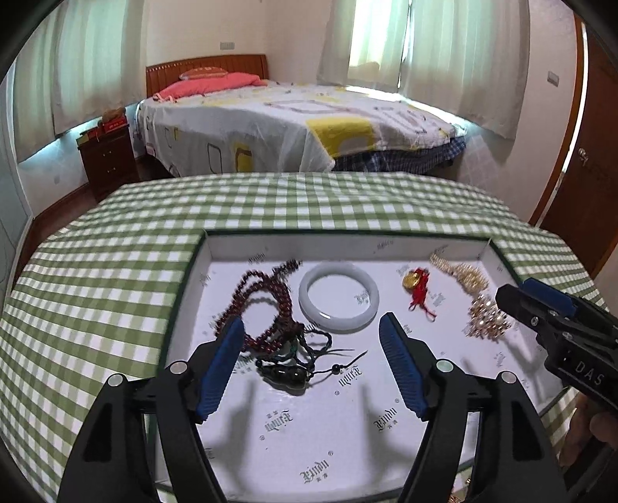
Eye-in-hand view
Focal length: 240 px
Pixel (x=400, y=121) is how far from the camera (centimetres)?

82.2 cm

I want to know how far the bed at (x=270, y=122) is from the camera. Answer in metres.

0.486 m

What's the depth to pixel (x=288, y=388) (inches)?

5.7 in

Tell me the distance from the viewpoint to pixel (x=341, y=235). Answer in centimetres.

22.3 cm

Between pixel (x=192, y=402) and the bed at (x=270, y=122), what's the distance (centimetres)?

55.0 cm

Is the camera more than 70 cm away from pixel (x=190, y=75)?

yep

